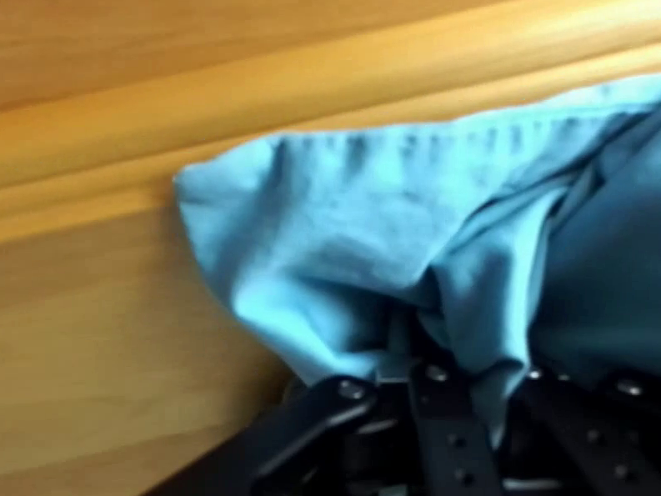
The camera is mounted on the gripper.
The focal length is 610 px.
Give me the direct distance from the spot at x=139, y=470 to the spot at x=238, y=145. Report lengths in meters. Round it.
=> 0.13
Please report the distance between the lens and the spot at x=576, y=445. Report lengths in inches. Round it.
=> 4
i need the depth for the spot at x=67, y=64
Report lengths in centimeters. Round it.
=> 14
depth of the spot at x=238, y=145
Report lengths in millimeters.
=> 126
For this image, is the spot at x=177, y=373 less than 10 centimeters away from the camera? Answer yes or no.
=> No.
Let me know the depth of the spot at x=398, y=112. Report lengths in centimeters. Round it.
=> 13
